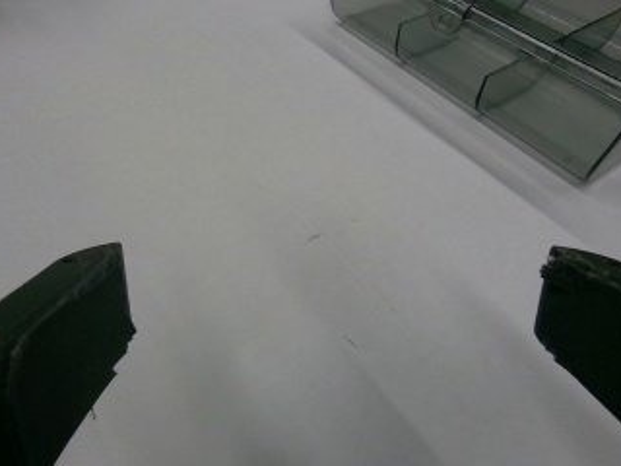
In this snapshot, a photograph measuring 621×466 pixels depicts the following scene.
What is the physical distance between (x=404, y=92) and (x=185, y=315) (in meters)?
0.17

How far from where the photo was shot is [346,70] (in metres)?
0.24

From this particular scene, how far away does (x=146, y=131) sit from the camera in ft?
0.68

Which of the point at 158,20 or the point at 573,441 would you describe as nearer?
the point at 573,441

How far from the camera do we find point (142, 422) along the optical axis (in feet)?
0.41

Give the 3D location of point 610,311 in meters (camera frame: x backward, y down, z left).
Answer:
(-0.075, 0.014, -0.052)

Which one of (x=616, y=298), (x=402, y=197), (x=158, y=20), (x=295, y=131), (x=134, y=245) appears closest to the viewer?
(x=616, y=298)

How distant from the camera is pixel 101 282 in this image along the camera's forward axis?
7.4 centimetres

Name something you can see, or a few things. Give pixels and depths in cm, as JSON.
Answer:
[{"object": "box", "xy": [555, 107], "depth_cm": 17.8}]

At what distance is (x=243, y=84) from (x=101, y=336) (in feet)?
0.61

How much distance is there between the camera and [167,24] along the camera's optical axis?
269mm

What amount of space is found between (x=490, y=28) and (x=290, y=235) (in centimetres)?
12.5

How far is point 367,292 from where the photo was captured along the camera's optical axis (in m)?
0.16

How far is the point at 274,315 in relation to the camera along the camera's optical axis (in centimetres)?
14.9

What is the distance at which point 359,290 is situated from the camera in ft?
0.51

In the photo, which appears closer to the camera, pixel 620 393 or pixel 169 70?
pixel 620 393

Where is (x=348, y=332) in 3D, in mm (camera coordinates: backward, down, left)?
(-146, 35, -13)

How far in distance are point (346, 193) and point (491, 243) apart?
0.206 ft
